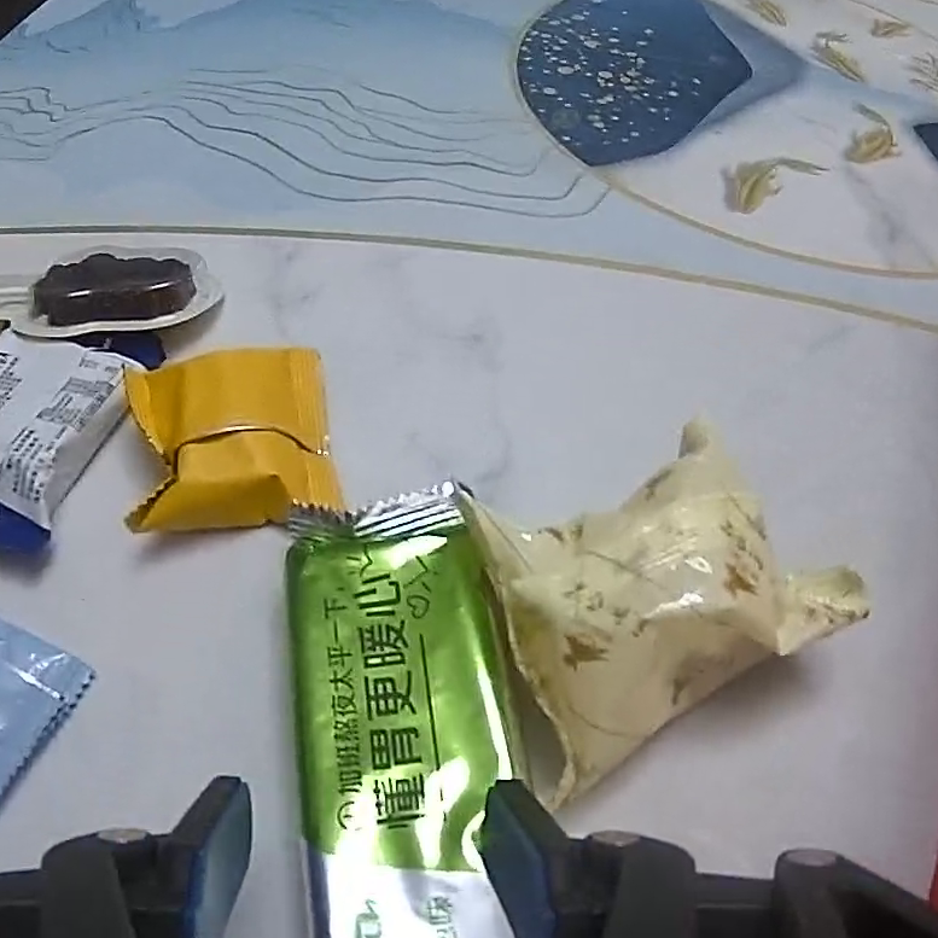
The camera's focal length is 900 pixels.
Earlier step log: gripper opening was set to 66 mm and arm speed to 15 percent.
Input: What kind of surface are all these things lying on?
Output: They are on a pale, marble-look surface decorated with blue shapes and gold lines.
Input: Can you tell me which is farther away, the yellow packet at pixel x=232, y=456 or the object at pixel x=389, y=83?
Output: the object at pixel x=389, y=83
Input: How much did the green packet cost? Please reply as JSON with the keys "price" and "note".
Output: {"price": null, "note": "The photo doesn't show what the packet cost, so I can't tell."}
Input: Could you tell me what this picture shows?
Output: Dark gripper jaws are positioned near several wrapped snack-like packets and a dark item in a clear plastic container, all on a decorated surface.
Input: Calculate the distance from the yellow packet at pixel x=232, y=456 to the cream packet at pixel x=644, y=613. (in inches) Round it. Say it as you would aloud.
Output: four inches
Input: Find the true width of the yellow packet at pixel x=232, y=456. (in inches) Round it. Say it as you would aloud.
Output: two inches
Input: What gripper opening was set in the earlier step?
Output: 66 mm
